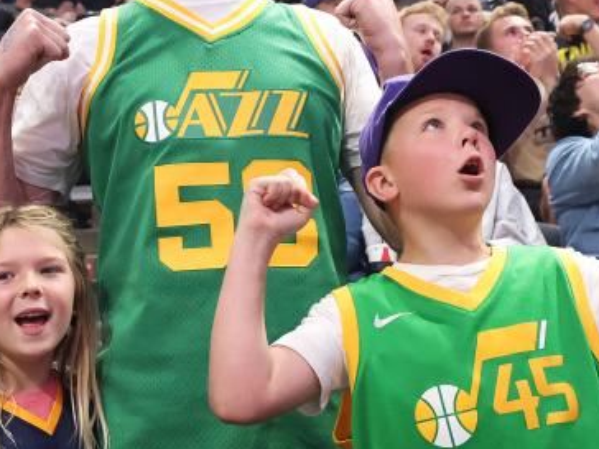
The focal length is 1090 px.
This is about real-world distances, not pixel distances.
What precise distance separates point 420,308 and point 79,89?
64 cm

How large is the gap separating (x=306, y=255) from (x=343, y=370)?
0.69ft

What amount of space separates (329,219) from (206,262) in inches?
8.7

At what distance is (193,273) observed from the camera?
159cm

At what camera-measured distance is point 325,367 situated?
147 centimetres

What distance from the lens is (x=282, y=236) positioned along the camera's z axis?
4.69 feet

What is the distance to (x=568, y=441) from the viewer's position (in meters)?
1.39

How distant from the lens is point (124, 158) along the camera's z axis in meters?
1.66

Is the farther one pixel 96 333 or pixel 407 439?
pixel 96 333

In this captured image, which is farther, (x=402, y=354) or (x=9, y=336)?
(x=9, y=336)

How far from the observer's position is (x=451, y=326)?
1.48 m

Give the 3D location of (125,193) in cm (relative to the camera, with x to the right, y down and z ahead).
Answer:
(-26, -5, 166)

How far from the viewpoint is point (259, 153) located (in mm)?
1646

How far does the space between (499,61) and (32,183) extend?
0.77 meters

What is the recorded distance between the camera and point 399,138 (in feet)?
5.25

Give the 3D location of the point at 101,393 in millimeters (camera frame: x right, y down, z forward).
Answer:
(-304, 262, 1694)

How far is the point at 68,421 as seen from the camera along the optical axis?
5.67ft

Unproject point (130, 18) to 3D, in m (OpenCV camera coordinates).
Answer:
(-0.26, -0.32, 1.74)

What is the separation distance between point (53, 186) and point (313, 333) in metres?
0.56

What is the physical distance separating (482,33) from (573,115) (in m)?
0.60
